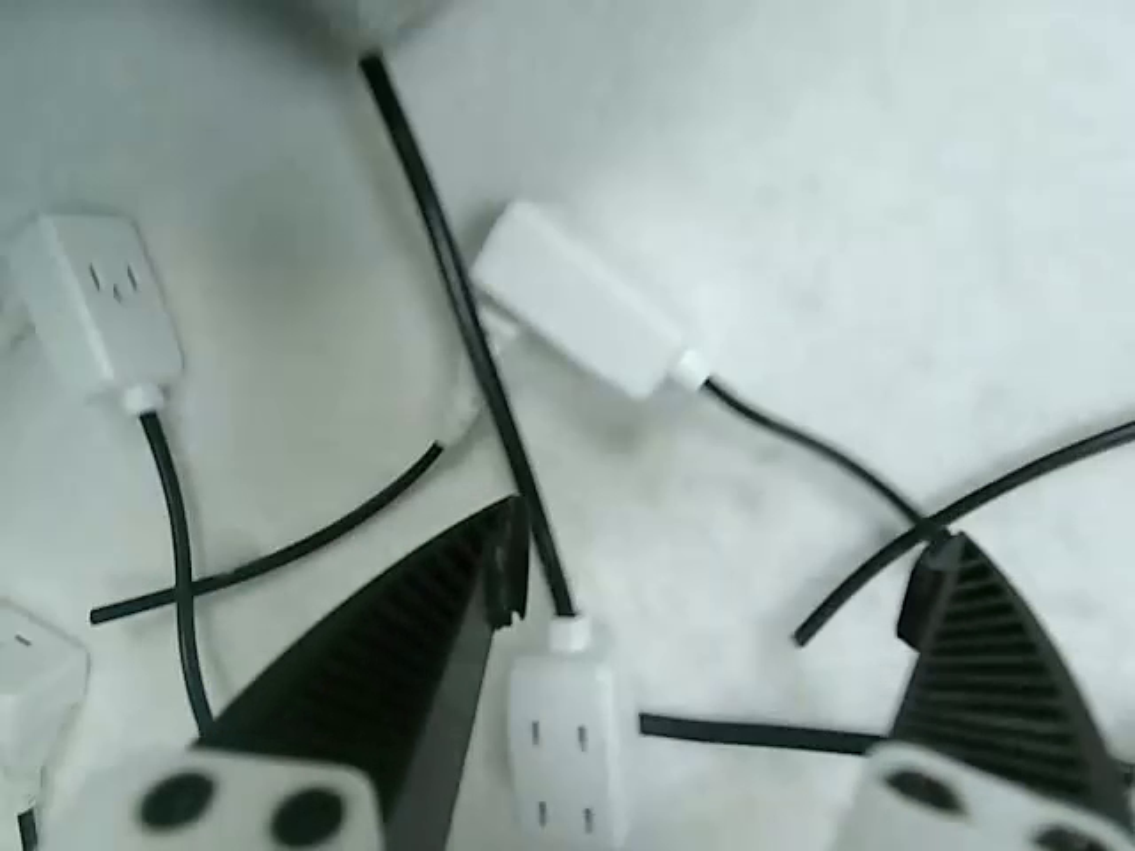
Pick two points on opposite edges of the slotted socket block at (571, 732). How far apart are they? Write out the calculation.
Physical span ≈ 3.2 cm
Edges: (508, 732), (623, 732)
Span in pixels = 623 − 508 = 115 px
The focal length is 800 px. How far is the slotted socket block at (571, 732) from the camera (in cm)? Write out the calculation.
Depth = focal length × physical span / span in pixels = 800 × 3.2 / 115 = 22.3 cm
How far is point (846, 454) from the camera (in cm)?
18.9
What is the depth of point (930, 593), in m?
0.109
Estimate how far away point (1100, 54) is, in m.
0.162
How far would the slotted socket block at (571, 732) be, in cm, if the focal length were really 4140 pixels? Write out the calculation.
Depth = focal length × physical span / span in pixels = 4140 × 3.2 / 115 = 115.2 cm
